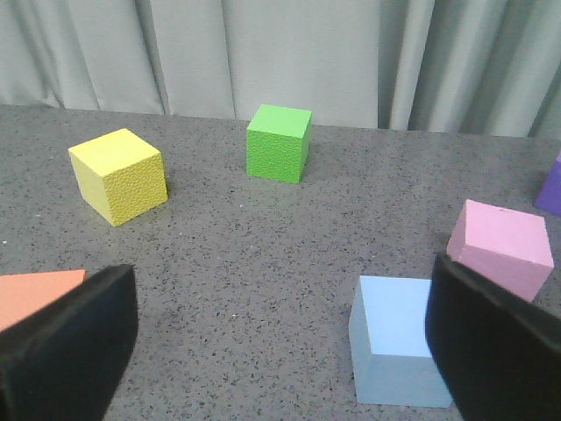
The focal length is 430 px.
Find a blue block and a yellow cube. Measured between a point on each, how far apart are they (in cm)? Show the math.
Blue block: pixel (394, 346), depth ≈ 25.9 cm
Yellow cube: pixel (118, 174), depth ≈ 38.7 cm
Difference in the image plane ≈ 24.0 cm
Depth difference = 38.7 − 25.9 = 12.8 cm
Total distance = √(difference in the image plane² + depth difference²) = √(24.0² + 12.8²) = 27.2 cm
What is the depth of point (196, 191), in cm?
46.2
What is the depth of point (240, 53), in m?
0.546
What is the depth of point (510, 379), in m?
0.074
